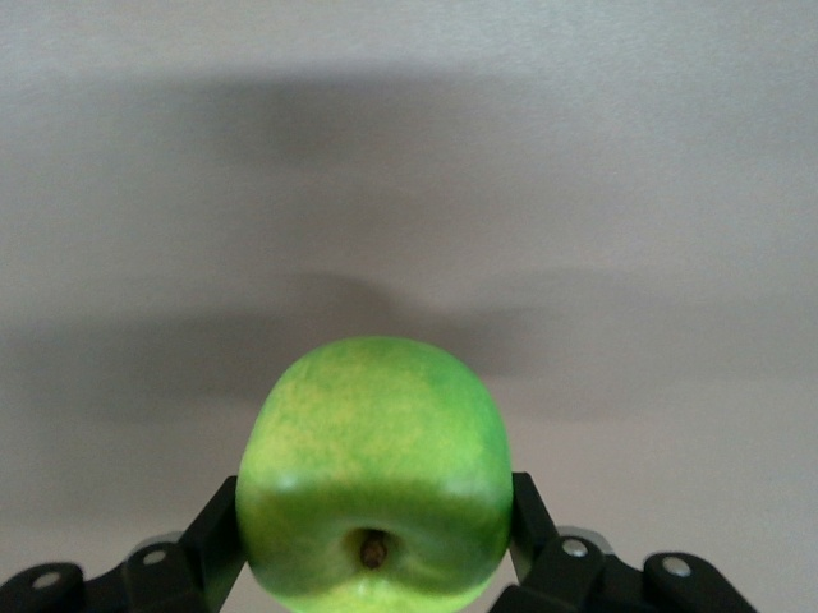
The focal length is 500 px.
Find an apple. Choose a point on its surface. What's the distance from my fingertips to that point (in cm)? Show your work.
Where the fingertips would meet: at (379, 488), depth ≈ 16.4 cm
Apple: at (373, 488), depth ≈ 11.6 cm
Forward = object depth − fingertip depth = 11.6 − 16.4 = -4.8 cm
Right of the fingertips ≈ 0.2 cm
Down from the fingertips ≈ -1.7 cm
Total distance = √(forward² + right² + down²) = √((-4.8)² + 0.2² + (-1.7)²) = 5.1 cm
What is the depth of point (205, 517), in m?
0.125
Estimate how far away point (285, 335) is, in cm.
23.3
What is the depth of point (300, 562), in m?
0.123
